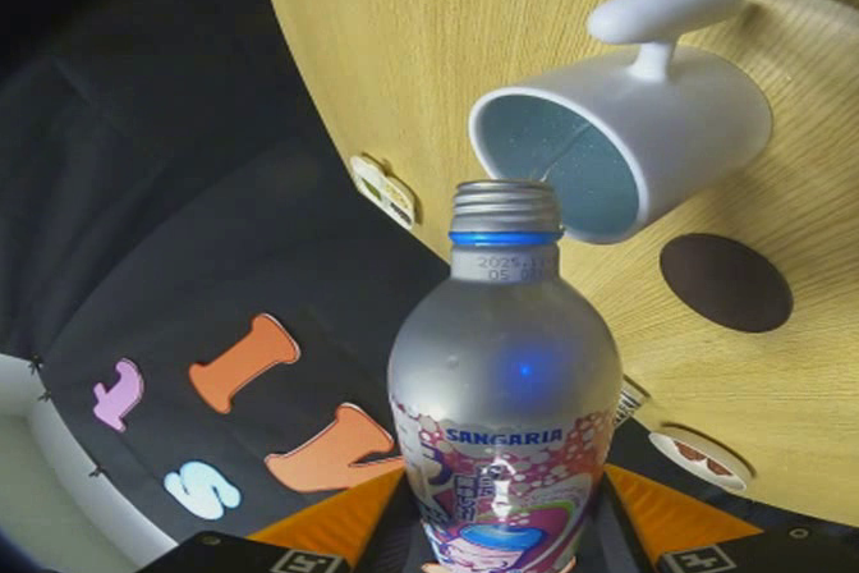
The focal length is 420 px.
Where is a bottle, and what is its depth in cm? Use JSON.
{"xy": [504, 400], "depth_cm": 9.3}
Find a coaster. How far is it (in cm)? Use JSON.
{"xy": [725, 282], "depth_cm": 20.5}
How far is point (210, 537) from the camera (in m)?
0.073
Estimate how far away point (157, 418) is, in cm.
65.1
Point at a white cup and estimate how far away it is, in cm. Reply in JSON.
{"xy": [641, 140], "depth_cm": 9.0}
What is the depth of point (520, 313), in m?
0.098
